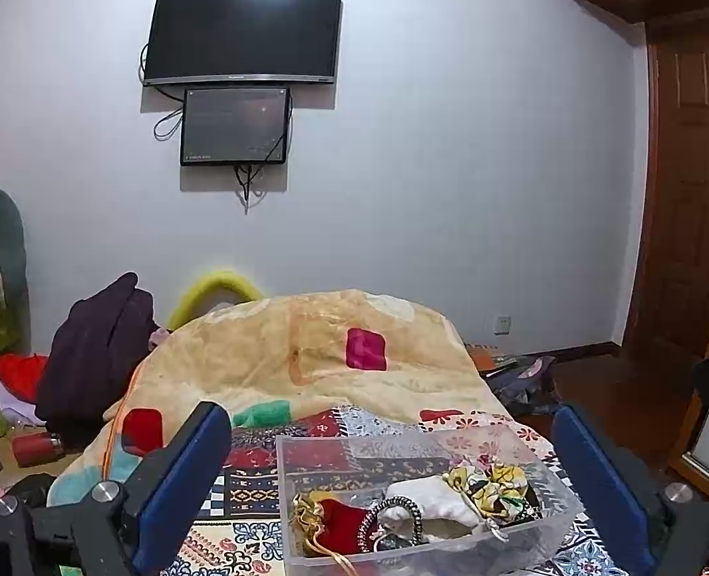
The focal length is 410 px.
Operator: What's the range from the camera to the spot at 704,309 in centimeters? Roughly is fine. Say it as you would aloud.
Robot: One hundred forty-two centimetres
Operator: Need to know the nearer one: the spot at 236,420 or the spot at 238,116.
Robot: The spot at 236,420
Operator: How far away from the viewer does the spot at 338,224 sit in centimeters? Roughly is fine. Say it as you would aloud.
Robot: One hundred fifty-nine centimetres
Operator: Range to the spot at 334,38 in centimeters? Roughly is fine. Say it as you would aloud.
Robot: One hundred thirty-two centimetres
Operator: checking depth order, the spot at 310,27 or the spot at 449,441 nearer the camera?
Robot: The spot at 449,441
